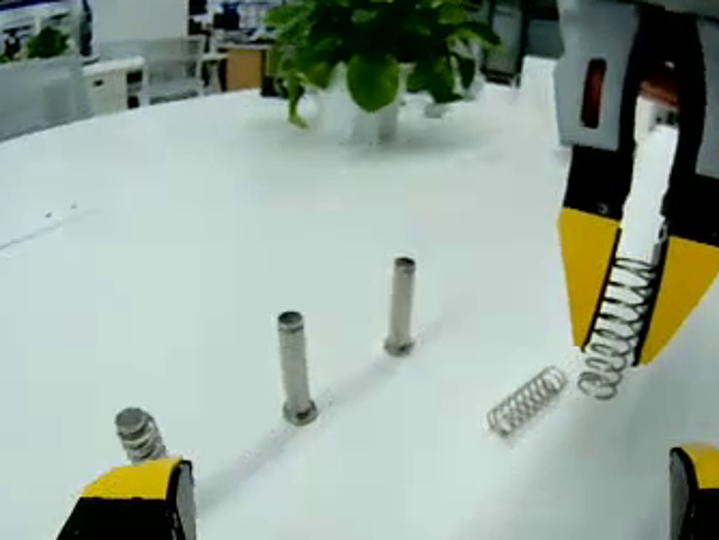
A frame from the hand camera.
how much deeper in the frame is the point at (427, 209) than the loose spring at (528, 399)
24.0 cm

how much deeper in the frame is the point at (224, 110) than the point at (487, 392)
67.6 cm

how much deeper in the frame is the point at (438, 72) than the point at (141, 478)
53.6 cm

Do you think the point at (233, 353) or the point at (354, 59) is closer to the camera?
The point at (233, 353)

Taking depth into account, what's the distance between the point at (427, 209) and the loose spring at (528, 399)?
27.4 cm

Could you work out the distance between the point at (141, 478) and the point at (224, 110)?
94.0 cm

